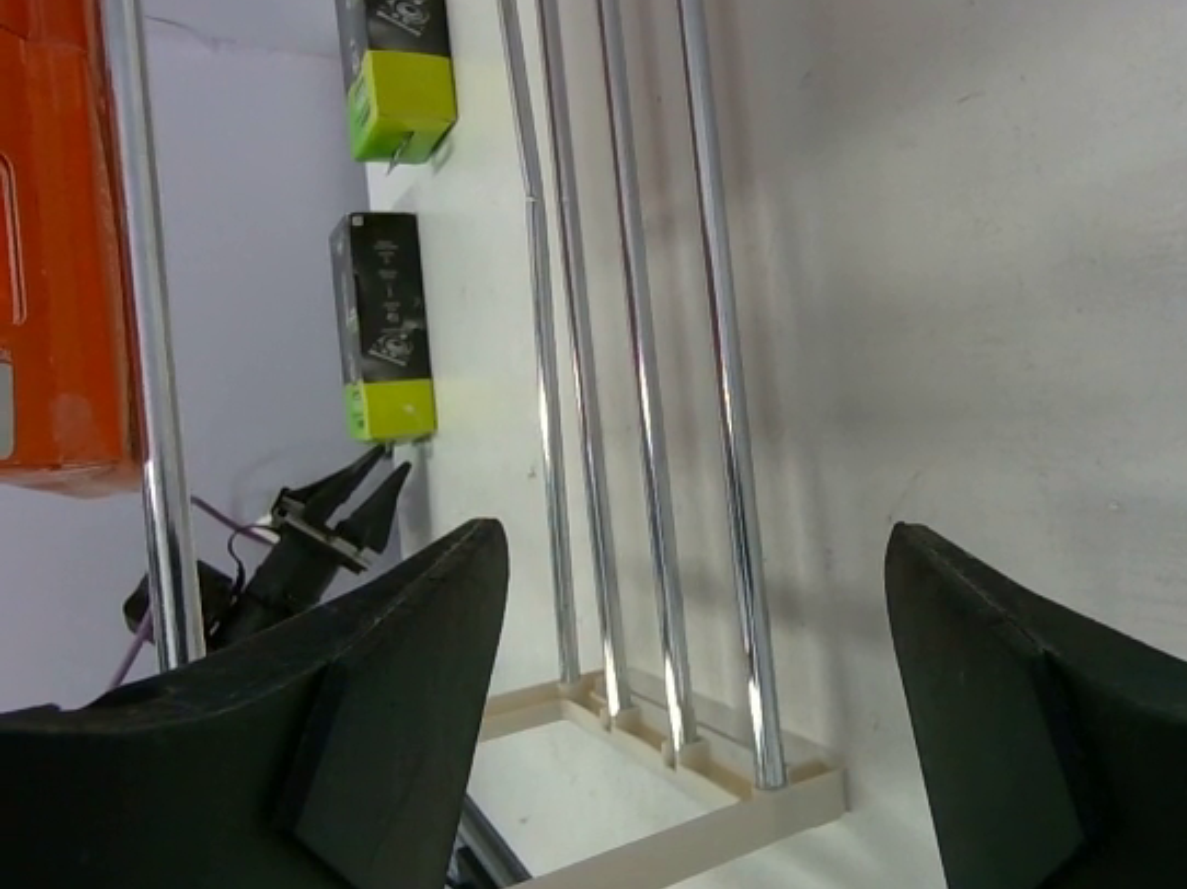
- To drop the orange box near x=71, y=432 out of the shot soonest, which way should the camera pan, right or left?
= right
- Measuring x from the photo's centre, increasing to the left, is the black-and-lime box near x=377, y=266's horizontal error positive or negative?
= positive
